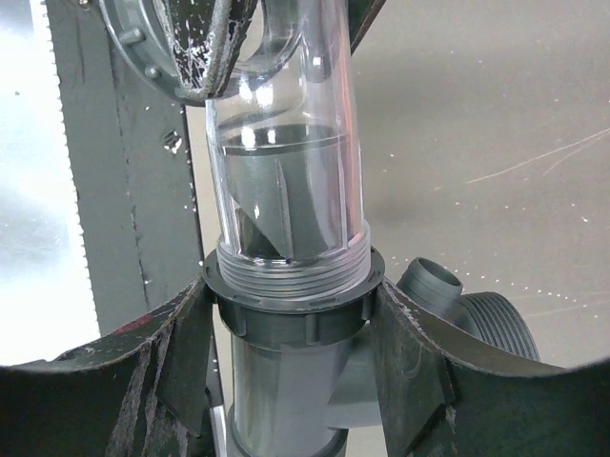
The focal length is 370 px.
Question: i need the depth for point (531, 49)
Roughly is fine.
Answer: That's 34 centimetres.

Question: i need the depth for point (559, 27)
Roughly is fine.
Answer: That's 34 centimetres.

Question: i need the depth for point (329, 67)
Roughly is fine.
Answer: That's 10 centimetres.

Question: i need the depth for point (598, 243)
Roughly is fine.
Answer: That's 36 centimetres.

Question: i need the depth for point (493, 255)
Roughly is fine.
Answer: That's 37 centimetres.

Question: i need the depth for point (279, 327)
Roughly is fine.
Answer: That's 12 centimetres.

